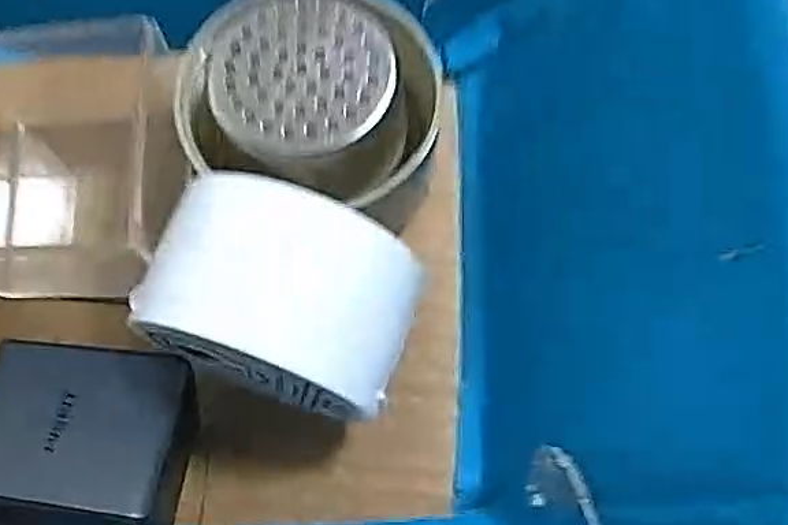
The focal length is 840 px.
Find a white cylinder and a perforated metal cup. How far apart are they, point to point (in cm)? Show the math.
White cylinder: at (282, 297), depth ≈ 16.2 cm
Perforated metal cup: at (309, 99), depth ≈ 17.6 cm
Offset in the image plane ≈ 4.5 cm
Depth offset = 17.6 − 16.2 = 1.4 cm
Total distance = √(offset in the image plane² + depth offset²) = √(4.5² + 1.4²) = 4.7 cm
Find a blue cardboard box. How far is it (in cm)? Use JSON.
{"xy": [645, 242], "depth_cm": 17.3}
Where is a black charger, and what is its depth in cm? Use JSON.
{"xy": [73, 457], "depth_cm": 18.5}
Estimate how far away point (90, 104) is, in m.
0.24
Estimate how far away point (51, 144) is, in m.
0.24
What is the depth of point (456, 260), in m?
0.22
